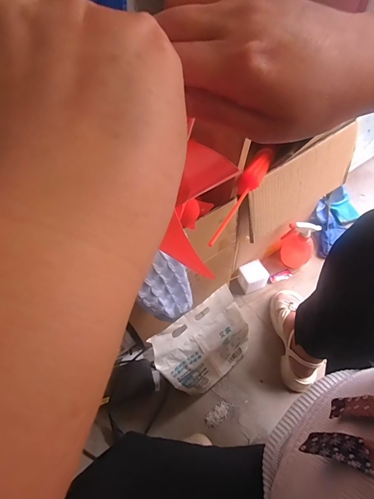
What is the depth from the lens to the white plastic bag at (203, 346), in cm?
69.6
